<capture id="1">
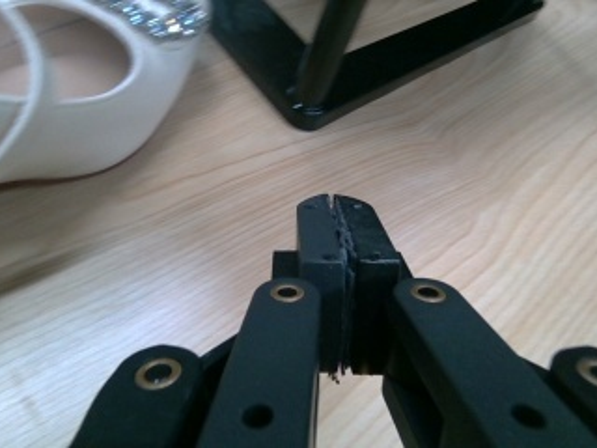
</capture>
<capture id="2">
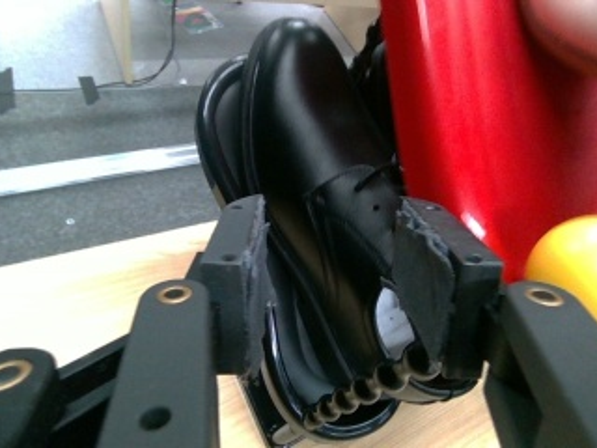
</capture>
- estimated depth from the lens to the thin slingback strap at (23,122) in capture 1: 10.7 cm
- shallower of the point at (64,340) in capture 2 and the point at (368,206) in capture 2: The point at (368,206) in capture 2
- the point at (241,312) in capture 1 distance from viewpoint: 15.8 cm
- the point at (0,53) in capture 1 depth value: 18.3 cm
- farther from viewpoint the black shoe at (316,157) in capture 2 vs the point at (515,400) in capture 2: The black shoe at (316,157) in capture 2
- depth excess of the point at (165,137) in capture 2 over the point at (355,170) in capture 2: 115.5 cm
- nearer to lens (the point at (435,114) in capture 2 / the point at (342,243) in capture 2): The point at (435,114) in capture 2
